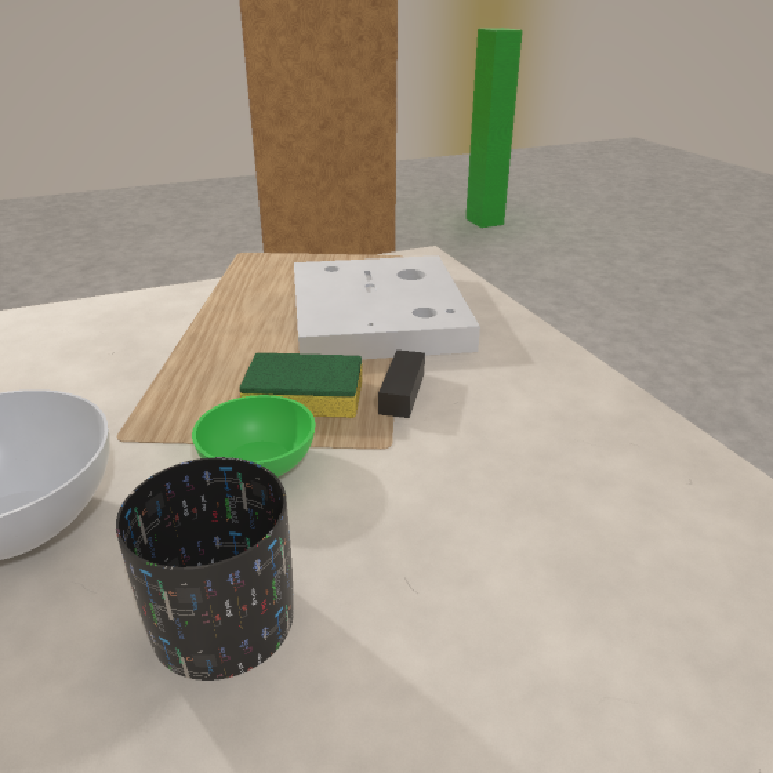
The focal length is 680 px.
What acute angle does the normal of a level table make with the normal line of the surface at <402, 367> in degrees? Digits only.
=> 0
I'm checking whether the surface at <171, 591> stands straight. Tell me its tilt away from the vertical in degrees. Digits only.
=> 0
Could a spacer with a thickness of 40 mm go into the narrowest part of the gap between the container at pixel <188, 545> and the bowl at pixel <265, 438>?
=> Yep
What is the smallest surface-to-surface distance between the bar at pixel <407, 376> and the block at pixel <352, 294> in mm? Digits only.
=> 27
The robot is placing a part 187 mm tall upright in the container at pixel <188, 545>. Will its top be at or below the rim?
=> Nope
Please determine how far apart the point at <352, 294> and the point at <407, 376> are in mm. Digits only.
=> 179
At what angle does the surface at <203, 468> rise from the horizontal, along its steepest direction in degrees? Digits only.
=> 90
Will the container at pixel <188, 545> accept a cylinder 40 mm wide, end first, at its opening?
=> Yep
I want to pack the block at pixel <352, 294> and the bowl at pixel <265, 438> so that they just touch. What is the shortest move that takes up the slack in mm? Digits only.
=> 118
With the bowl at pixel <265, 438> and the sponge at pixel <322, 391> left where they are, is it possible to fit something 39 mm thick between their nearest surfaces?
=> Nope
